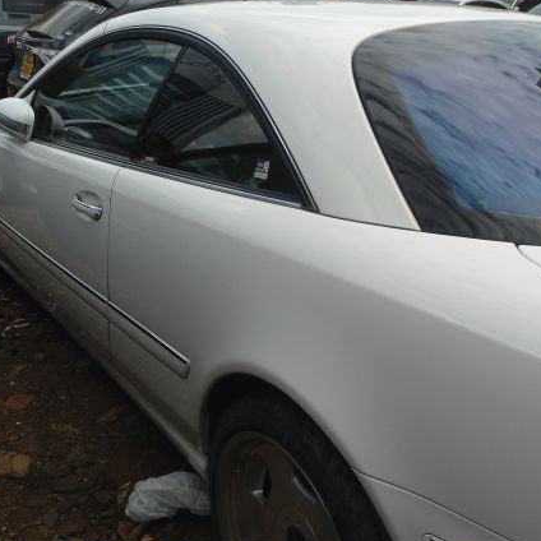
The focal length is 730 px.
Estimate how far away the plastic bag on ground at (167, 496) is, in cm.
225.2
